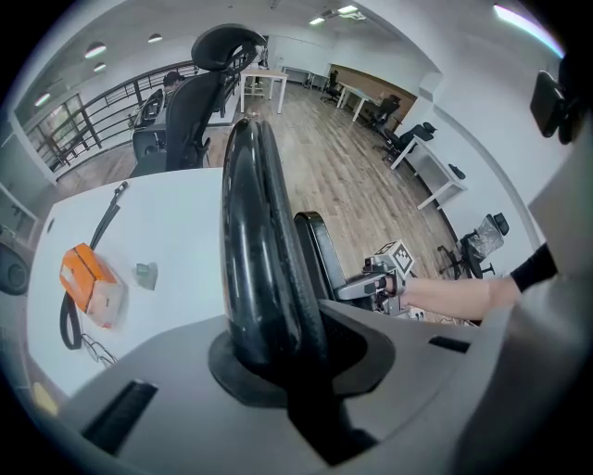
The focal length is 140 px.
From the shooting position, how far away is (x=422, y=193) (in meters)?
2.172

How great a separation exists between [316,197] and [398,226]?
3.702 ft

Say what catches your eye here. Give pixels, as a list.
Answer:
- black office chair (199,103)
- white table (158,232)

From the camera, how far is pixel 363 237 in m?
1.307

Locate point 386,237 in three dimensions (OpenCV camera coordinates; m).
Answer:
(1.009, 0.047, 1.394)

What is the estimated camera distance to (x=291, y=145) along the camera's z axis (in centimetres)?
174.9

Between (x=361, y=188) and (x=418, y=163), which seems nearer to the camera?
(x=361, y=188)

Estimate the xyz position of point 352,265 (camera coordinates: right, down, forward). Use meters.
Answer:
(0.490, 0.287, 1.146)

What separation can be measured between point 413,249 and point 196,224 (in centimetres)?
203.8

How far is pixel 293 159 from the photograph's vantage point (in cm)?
160.7

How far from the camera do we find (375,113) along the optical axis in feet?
8.419

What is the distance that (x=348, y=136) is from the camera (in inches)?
94.51

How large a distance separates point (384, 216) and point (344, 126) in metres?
2.515

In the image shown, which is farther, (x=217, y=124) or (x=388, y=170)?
(x=388, y=170)

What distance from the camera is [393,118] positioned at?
8.230ft

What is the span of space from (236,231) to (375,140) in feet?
13.136

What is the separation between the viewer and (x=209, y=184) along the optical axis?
0.282 meters

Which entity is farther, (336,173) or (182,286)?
(336,173)
